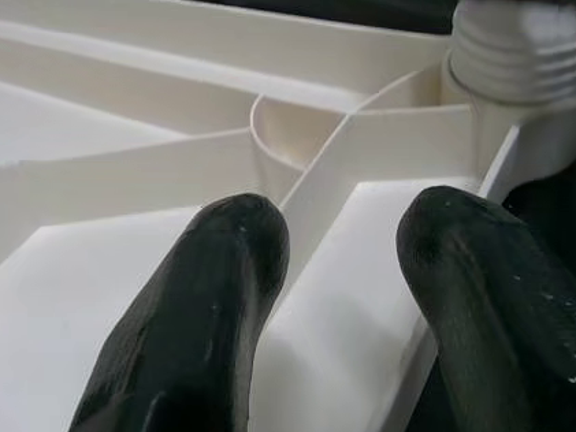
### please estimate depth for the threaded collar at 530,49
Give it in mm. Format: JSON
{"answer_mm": 147}

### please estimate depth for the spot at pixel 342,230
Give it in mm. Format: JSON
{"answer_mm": 174}

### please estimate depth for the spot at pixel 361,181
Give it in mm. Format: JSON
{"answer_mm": 185}

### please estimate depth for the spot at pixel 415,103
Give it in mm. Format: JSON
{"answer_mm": 188}

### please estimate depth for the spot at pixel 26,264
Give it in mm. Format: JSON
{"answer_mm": 198}

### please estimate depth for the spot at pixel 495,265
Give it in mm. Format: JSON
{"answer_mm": 68}

